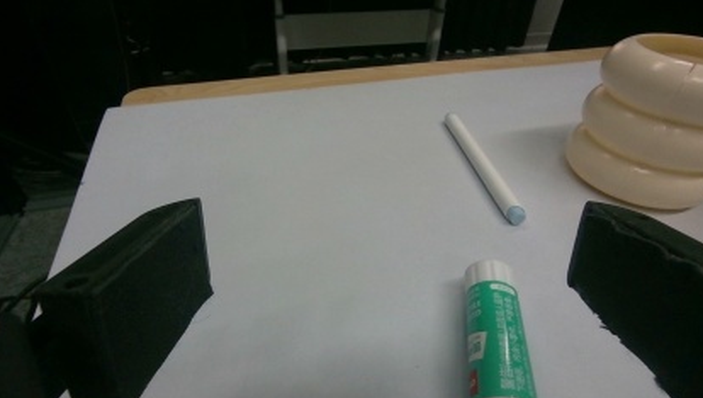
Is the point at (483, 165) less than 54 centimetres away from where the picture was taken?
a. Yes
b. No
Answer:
a.
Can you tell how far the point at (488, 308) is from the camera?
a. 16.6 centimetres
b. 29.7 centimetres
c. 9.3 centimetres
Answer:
a.
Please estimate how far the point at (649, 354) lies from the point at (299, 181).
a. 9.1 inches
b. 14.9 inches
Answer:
a.
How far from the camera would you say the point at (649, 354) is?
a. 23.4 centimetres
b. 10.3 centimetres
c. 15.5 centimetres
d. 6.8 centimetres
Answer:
d.
